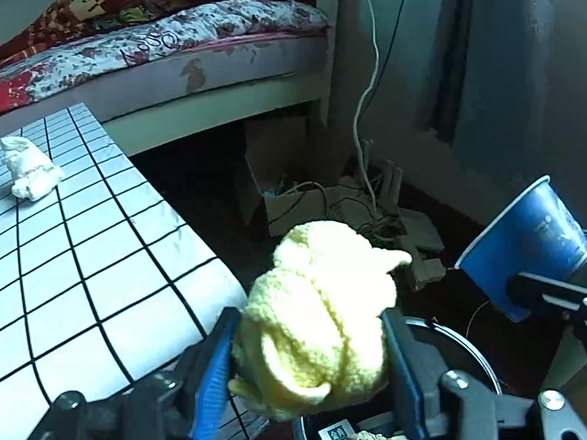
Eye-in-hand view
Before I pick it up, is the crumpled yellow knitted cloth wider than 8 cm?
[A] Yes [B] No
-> B
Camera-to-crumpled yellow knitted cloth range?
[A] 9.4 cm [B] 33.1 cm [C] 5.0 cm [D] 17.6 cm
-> A
